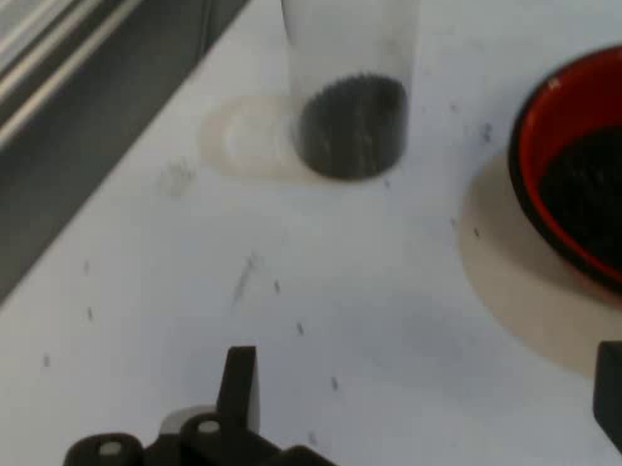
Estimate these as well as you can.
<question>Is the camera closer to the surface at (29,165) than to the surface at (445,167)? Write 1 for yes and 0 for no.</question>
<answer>0</answer>
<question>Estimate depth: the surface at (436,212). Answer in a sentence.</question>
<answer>The surface at (436,212) sits 0.409 m from the camera.</answer>
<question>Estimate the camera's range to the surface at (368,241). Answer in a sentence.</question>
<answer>The estimated depth of the surface at (368,241) from the camera is 0.401 m.</answer>
